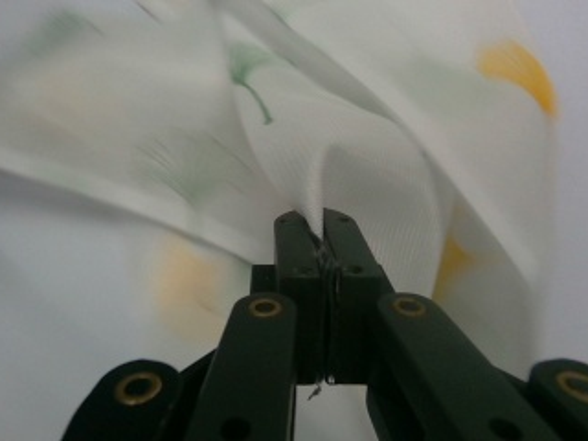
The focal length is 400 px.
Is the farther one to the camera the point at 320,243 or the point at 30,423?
the point at 30,423

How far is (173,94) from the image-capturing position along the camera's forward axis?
0.207 metres

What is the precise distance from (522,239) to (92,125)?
21.9 cm

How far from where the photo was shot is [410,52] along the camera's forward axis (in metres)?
0.221

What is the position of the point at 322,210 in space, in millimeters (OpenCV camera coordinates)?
(10, -4, 140)

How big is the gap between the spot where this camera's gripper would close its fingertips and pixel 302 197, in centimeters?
4.1

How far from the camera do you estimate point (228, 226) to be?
0.192 meters

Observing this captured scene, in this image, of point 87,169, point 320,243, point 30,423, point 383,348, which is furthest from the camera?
point 87,169

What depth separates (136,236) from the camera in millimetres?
199

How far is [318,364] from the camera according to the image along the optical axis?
3.36 inches

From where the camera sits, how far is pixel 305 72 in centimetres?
21.2

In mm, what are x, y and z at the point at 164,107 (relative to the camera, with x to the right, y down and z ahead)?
(-68, -59, 206)

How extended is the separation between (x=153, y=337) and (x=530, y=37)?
25.0cm

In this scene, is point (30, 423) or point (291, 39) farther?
point (291, 39)

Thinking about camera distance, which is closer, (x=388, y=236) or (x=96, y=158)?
(x=388, y=236)

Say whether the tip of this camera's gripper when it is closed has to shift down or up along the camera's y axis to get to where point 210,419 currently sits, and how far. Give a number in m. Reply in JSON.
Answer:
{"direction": "down", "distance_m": 0.020}

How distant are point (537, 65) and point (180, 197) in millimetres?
198

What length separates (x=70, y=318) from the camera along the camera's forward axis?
18.4 centimetres

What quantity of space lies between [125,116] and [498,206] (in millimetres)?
189

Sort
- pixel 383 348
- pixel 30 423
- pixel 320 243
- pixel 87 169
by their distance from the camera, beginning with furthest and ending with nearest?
pixel 87 169, pixel 30 423, pixel 320 243, pixel 383 348

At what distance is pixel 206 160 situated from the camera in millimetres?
198

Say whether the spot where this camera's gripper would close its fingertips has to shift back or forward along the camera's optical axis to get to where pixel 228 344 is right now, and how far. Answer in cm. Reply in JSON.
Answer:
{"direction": "back", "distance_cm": 4.5}

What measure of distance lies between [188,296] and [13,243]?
0.108 m

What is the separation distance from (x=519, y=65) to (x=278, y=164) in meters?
0.146

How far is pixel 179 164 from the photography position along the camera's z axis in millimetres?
200

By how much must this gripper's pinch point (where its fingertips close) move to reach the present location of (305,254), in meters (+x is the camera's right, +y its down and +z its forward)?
(-0.001, 0.002, -0.016)

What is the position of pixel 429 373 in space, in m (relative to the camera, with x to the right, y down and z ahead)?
(0.021, 0.023, 0.062)
